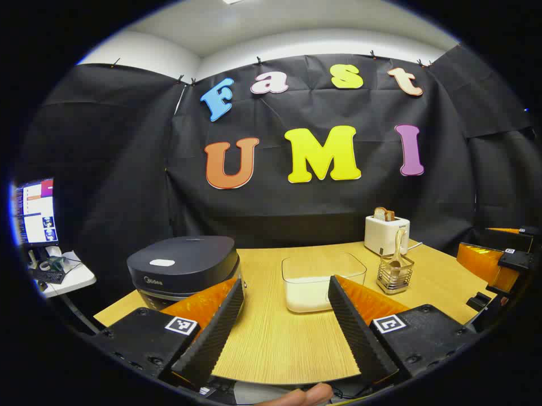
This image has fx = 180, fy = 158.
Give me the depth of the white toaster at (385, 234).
52.1 centimeters
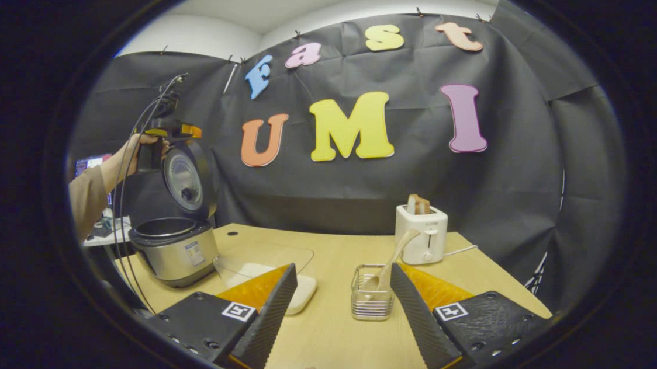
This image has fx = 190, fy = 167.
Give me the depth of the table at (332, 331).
22.8 centimeters
